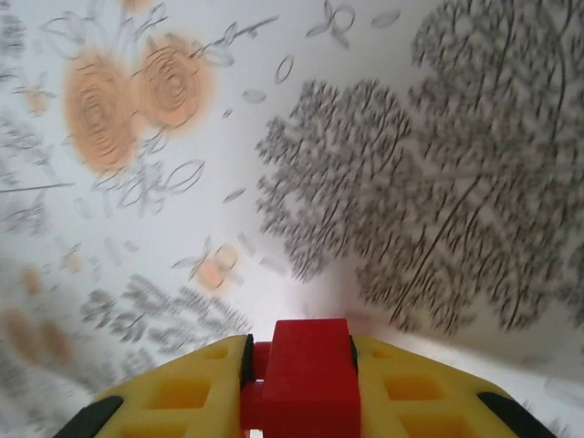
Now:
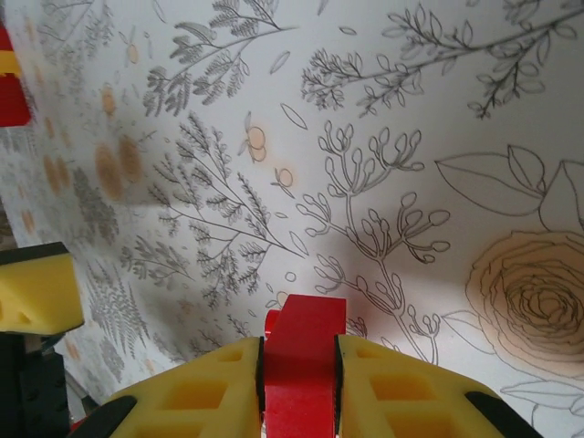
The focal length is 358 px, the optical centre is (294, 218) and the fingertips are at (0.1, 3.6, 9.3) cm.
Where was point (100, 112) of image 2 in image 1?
[16, 284]
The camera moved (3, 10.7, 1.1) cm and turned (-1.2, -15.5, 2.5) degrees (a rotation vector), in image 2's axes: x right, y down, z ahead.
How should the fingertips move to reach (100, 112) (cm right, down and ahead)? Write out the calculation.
In image 1: (16, 284)
Lens distortion: small
With the camera's turn undone = (16, 284) rotated by (1.2, 15.5, -2.5) degrees = (150, 276)
Disparity in y = 276 - 112 = 164 px
Pixels from centre = 276 - 218 = 58 px
Depth = (focal length × move down - pixels from centre × move ahead) / disparity = (358 × 10.7 - 58 × 1.1) / 164 = (3830.6 - 63.8) / 164 = 3766.8 / 164 = 23.0 cm
Right of the camera ≈ -12.6 cm
Down from the camera ≈ -6.9 cm
Offset = (right, down, depth) - fingertips = (-12.6, -6.9, 23.0) - (0.1, 3.6, 9.3) = (-12.7, -10.5, 13.7) cm
Would the fingertips close on that exact spot? no
